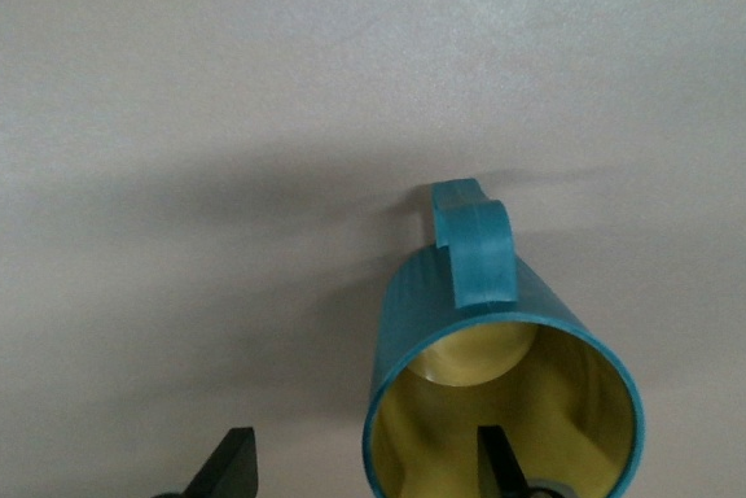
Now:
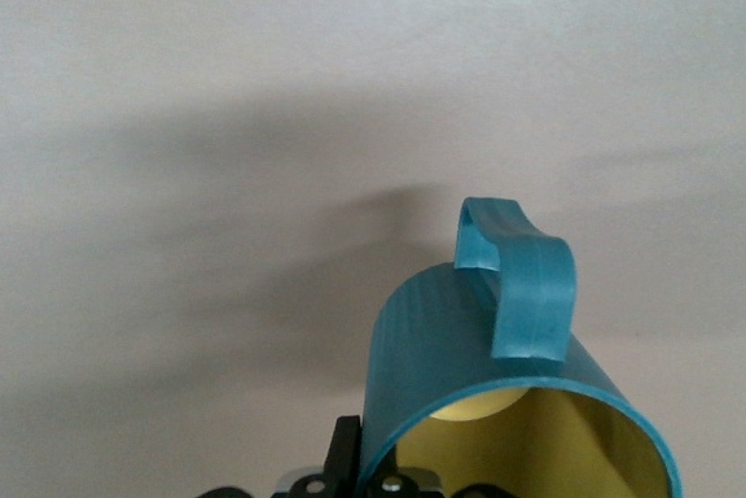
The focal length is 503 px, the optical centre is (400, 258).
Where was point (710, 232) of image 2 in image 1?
[707, 255]
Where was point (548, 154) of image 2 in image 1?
[507, 169]
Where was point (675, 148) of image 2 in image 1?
[656, 157]
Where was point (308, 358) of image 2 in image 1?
[246, 416]
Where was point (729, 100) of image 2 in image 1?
[715, 99]
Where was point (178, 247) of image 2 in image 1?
[88, 288]
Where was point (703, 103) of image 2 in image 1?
[685, 103]
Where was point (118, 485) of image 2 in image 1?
out of view
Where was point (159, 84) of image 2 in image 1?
[57, 103]
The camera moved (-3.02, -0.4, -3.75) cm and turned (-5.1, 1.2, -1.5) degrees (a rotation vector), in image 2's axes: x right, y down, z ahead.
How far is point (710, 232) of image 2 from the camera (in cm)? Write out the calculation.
Same point in image 1: (707, 255)
Lens distortion: small
With the camera's turn undone = (707, 255) rotated by (5.1, -1.2, 1.5) degrees = (694, 218)
Shift in x = 694 - 710 = -16 px
Pixels from centre = 694 - 400 = 294 px
Depth = (focal length · move right - pixels from centre · move ahead) / shift = (503 · (-3.02) - 294 · (-3.75)) / (-16) = (-1519.06 - (-1102.5)) / (-16) = -416.56 / (-16) = 26.0 cm
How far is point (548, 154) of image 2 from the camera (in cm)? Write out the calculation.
Same point in image 1: (507, 169)
Lens distortion: small
With the camera's turn undone = (507, 169) rotated by (5.1, -1.2, 1.5) degrees = (501, 125)
Shift in x = 501 - 548 = -47 px
Pixels from centre = 501 - 400 = 101 px
Depth = (focal length · move right - pixels from centre · move ahead) / shift = (503 · (-3.02) - 101 · (-3.75)) / (-47) = (-1519.06 - (-378.75)) / (-47) = -1140.31 / (-47) = 24.3 cm
